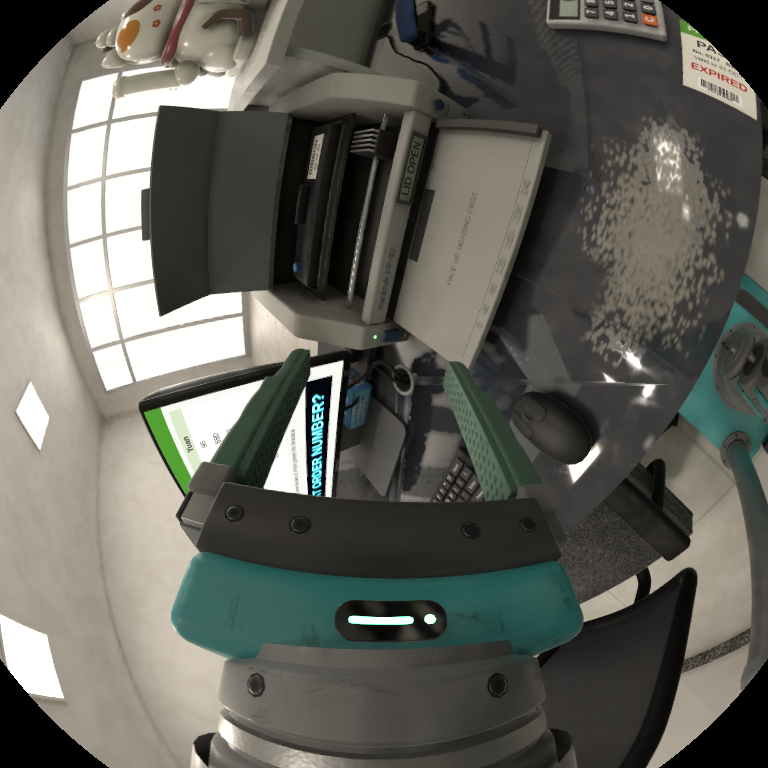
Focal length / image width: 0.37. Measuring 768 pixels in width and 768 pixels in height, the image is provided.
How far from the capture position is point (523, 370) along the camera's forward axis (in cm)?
31.6

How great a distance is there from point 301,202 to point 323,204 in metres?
0.035

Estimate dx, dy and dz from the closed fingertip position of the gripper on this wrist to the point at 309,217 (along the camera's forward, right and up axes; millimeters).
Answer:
(184, -104, 230)

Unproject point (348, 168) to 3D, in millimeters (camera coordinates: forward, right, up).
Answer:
(370, -58, 352)

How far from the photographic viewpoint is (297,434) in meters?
0.444

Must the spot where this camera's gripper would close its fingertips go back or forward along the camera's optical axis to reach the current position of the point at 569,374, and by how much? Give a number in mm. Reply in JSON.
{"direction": "forward", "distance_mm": 101}

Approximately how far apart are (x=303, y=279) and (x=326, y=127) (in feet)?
0.774

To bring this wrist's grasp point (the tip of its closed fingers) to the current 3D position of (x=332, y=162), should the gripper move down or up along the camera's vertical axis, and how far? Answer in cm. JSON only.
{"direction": "up", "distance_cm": 29.0}

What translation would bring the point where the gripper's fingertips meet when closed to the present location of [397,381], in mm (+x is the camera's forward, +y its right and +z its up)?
(344, 28, -5)

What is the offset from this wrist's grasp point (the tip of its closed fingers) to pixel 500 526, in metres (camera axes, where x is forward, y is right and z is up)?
(-0.112, 0.030, -0.043)

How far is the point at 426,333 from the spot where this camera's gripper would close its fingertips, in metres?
0.217

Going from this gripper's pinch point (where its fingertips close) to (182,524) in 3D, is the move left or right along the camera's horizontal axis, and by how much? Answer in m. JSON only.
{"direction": "left", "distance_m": 0.049}

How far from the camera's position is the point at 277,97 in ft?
0.915

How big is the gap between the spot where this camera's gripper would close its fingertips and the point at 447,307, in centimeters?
19.8

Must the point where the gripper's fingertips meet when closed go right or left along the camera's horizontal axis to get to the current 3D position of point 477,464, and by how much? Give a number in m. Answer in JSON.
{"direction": "right", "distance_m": 0.041}

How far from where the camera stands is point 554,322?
0.269m

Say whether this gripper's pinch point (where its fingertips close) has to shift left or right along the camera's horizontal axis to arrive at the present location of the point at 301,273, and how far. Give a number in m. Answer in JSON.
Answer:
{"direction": "left", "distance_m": 0.126}

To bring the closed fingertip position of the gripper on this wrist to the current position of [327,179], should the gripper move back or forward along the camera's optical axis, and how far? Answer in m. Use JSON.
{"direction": "forward", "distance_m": 0.145}

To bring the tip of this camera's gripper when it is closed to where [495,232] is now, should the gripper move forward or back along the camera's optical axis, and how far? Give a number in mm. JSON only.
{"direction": "forward", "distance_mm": 82}

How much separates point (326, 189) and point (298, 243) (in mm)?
104
